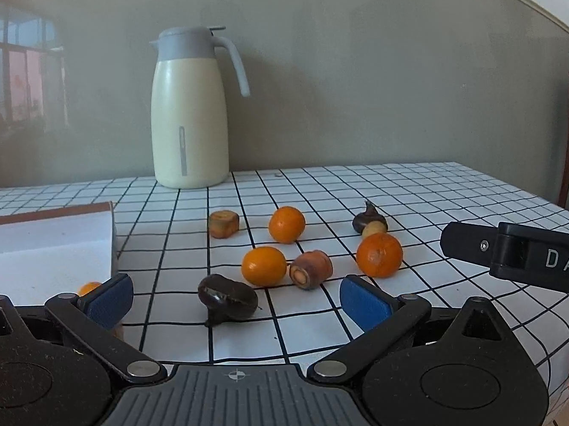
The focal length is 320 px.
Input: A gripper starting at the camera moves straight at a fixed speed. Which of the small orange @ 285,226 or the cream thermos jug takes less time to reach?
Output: the small orange
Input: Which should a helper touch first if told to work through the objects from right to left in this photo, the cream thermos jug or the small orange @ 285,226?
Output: the small orange
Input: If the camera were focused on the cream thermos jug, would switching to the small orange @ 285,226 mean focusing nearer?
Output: yes
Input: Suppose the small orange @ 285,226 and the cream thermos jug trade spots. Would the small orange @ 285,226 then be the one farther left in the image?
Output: yes
